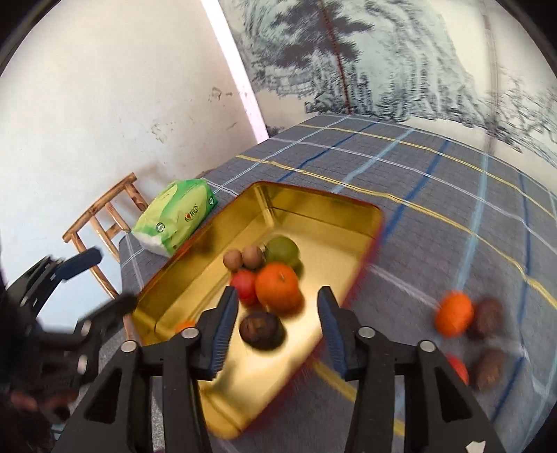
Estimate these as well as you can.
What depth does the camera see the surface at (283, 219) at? Roughly 0.29m from the viewpoint.
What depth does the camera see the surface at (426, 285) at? Roughly 0.17m from the viewpoint.
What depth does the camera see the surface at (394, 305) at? Roughly 0.17m from the viewpoint.
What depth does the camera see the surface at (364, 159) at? Roughly 0.35m from the viewpoint.
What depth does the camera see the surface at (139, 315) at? Roughly 0.19m from the viewpoint.
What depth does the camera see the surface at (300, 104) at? Roughly 0.75m from the viewpoint.
